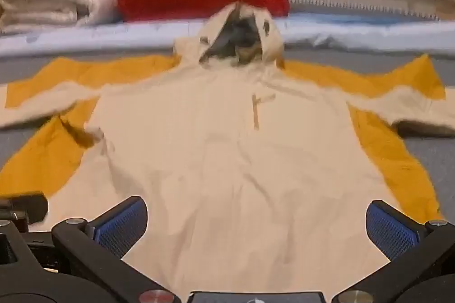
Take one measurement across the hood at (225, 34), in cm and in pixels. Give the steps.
Physical size ≈ 23.9 cm
Opposite edges: (176, 40), (277, 29)
Size in the image = √((277 - 176)² + (40 - 29)²) = 102 px
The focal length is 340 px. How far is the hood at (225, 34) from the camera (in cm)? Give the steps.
Depth = focal length × physical size / size in the image = 340 × 23.9 / 102 = 79.7 cm
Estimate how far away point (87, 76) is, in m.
0.672
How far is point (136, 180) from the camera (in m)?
0.361
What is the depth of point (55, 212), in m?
0.335
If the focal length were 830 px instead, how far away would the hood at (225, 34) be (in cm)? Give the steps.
Depth = focal length × physical size / size in the image = 830 × 23.9 / 102 = 194.5 cm
